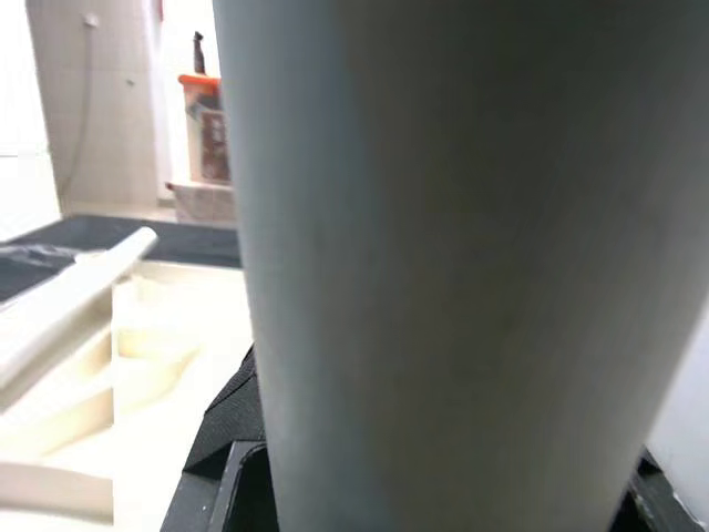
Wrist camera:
> am i right that point x=310, y=26 is further from camera than point x=75, y=427
a) Yes
b) No
b)
> How far is it from point x=486, y=71 over to the leg at x=444, y=255?
0.6 inches
> Depth of the leg at x=444, y=255 from the viewer?
a) 1.6 inches
b) 0.8 inches
a)
